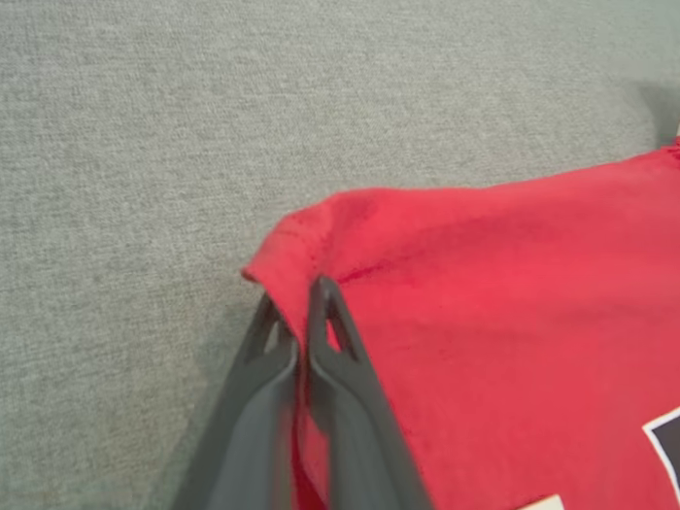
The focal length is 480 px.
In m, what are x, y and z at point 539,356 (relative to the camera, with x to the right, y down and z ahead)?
(0.066, 0.034, 0.164)

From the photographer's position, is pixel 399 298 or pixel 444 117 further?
pixel 444 117

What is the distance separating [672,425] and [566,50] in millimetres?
208

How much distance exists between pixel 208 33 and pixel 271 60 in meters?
0.025

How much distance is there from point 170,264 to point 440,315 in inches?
3.30

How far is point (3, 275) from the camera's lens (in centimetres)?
10.9

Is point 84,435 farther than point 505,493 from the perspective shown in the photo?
No

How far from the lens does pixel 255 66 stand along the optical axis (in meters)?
0.176

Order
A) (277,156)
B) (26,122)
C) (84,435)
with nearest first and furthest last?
(84,435) < (26,122) < (277,156)

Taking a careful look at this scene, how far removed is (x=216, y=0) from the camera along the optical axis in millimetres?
185

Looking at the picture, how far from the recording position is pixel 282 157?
161 mm

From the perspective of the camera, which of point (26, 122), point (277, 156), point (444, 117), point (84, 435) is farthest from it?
point (444, 117)

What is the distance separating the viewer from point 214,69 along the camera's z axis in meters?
0.167

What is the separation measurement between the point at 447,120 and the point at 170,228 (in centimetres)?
12.7

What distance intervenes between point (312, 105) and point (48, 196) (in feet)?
0.319

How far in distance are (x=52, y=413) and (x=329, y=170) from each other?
0.112 m

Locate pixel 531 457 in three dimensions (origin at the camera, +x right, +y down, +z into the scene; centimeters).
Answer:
(5.7, 6.0, 14.5)

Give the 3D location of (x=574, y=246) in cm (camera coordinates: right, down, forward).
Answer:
(9.0, -0.3, 19.4)

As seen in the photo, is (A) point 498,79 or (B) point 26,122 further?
(A) point 498,79

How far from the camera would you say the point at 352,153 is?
0.573ft

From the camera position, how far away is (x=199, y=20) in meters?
0.176

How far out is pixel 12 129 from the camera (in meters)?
0.126

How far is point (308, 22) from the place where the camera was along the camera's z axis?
19.9 cm
